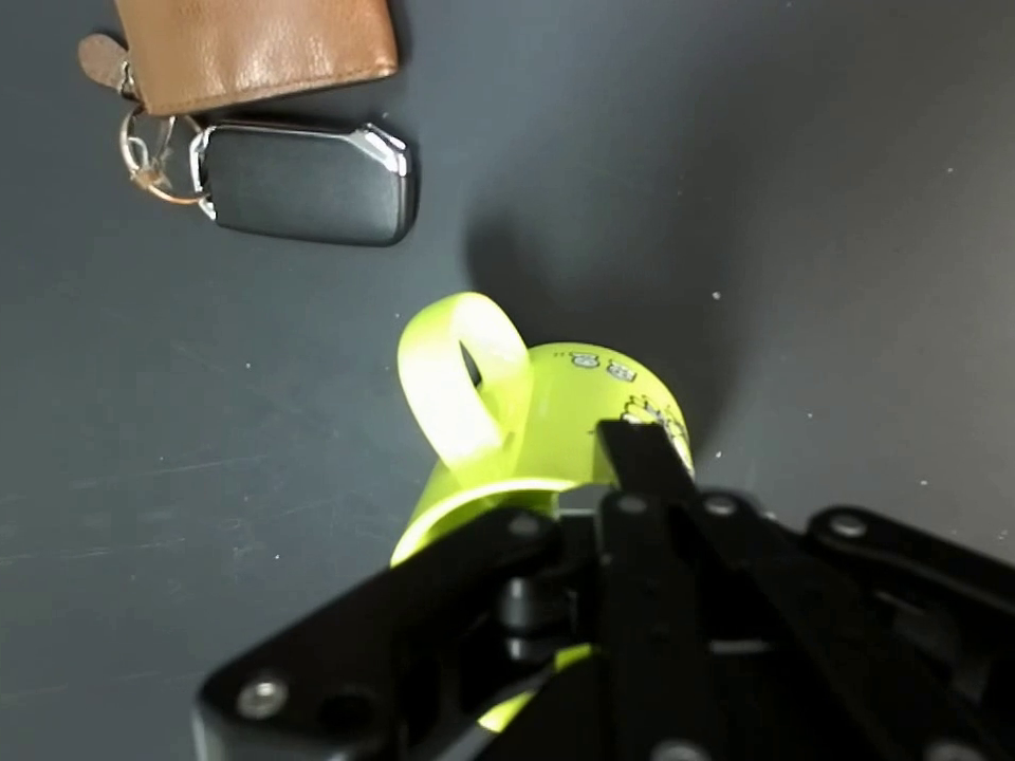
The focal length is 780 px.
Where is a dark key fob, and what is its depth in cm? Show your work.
Location: (306, 183)
Endpoints: (195, 182), (415, 186)
Size in the image = √((415 - 195)² + (186 - 182)²) = 220 px
Actual size ≈ 7.4 cm
Depth = focal length · actual size / size in the image = 780 · 7.4 / 220 = 26.2 cm
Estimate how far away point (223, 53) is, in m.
0.224
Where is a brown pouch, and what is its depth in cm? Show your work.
Location: (221, 51)
Endpoints: (129, 58), (397, 58)
Size in the image = 397 - 129 = 268 px
Actual size ≈ 7.8 cm
Depth = focal length · actual size / size in the image = 780 · 7.8 / 268 = 22.7 cm
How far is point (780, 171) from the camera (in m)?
0.239
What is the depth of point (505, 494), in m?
0.183
